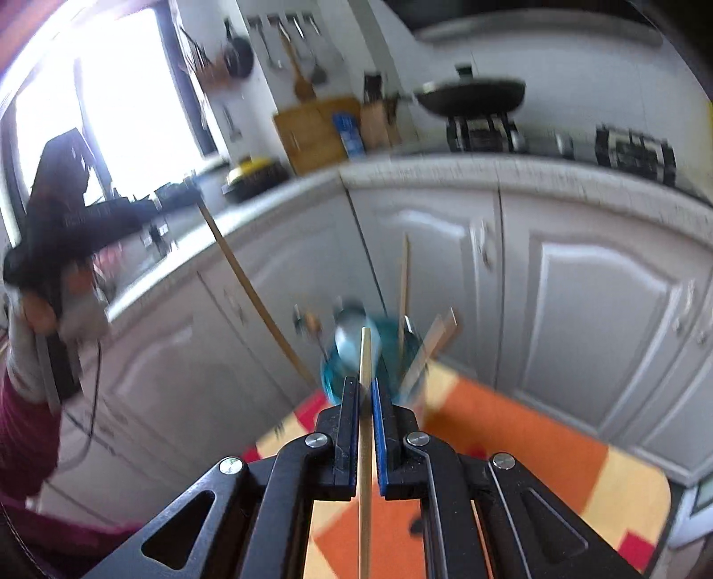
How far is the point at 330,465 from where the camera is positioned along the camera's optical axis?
73mm

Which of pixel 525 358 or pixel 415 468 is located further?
pixel 525 358

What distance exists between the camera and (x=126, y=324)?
0.46m

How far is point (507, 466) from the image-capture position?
0.06 m

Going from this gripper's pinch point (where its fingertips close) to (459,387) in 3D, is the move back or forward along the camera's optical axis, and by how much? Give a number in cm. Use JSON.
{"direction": "forward", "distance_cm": 25.5}

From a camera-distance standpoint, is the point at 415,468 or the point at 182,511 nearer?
the point at 182,511

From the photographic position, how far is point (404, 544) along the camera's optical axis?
0.23 meters

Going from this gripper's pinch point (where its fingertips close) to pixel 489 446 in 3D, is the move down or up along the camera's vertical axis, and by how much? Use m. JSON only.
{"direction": "down", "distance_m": 0.132}

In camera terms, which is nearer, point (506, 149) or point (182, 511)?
point (182, 511)

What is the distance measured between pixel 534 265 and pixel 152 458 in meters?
1.11

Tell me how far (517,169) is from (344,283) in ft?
2.00

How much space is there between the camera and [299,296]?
0.77 metres

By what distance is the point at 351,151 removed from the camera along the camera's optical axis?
933 mm

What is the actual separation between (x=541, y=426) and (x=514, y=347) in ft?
1.25

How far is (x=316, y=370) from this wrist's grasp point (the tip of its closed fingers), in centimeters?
79.2

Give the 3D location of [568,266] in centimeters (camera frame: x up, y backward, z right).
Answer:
(9.2, -39.2, 38.7)

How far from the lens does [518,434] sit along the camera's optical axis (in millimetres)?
293

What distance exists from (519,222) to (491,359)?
0.43m

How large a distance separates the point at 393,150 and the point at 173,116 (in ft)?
3.26

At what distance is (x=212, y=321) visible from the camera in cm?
61.6

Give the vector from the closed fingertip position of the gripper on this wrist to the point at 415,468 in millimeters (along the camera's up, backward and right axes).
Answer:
(-8, 59, 15)

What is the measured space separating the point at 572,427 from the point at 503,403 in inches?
20.12

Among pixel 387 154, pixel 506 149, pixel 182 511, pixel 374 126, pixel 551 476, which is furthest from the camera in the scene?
pixel 374 126

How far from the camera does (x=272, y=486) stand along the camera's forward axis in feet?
0.19

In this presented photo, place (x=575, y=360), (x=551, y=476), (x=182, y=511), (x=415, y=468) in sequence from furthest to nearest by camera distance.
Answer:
(x=575, y=360) > (x=551, y=476) > (x=415, y=468) > (x=182, y=511)

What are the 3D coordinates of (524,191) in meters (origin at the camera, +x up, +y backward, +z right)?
(0.216, -0.378, 0.288)

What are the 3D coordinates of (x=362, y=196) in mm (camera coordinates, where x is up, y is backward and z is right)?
(331, -712, 9)
